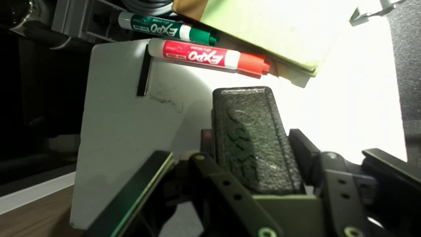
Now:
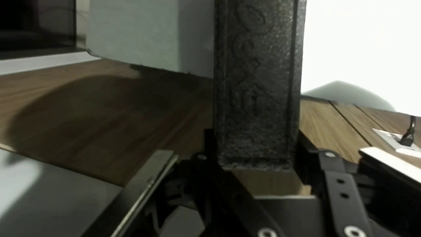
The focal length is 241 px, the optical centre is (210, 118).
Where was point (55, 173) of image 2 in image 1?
out of view
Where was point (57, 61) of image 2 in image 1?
[62, 183]
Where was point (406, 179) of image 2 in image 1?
on the gripper
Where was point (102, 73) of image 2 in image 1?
hidden
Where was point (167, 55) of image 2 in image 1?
hidden
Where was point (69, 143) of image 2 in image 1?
out of view
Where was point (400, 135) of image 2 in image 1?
hidden
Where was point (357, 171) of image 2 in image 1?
on the gripper
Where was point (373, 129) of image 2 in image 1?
hidden
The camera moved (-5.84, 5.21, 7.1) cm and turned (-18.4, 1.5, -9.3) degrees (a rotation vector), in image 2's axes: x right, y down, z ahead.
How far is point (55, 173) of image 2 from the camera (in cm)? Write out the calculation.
In image 1: out of view, so can't triangulate
Estimated depth ≈ 29.8 cm
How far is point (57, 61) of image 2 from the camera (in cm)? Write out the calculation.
In image 1: (62, 183)
Lens distortion: small
Without the rotation = (62, 183) rotated by (18.4, -1.5, 9.3) degrees = (54, 80)
Parallax in y = 80 - 61 = 19 px
Pixels from centre = 80 - 118 = -38 px
Depth = (focal length · move down - pixels from centre · move ahead) / parallax = (241 · 5.21 - (-38) · 7.1) / 19 = (1255.61 - (-269.8)) / 19 = 1525.41 / 19 = 80.3 cm
